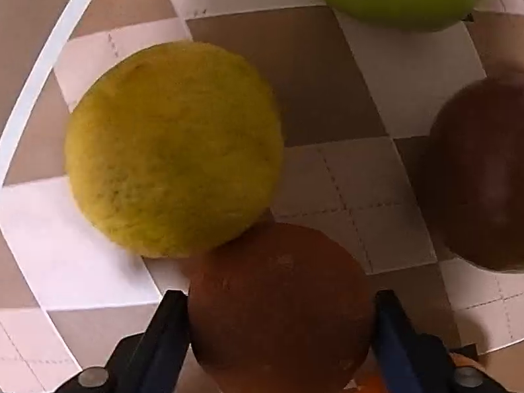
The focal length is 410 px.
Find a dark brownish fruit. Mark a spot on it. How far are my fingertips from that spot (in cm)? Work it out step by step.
Where the fingertips would meet: pixel (276, 297), depth ≈ 13.1 cm
Dark brownish fruit: pixel (282, 316), depth ≈ 9.6 cm
Forward = object depth - fingertip depth = 9.6 - 13.1 = -3.5 cm
Right of the fingertips ≈ 0.1 cm
Down from the fingertips ≈ -0.5 cm
Total distance = √(forward² + right² + down²) = √((-3.5)² + 0.1² + (-0.5)²) = 3.5 cm
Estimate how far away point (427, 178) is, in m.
0.13
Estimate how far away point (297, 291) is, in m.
0.10
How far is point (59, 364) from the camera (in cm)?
14.0
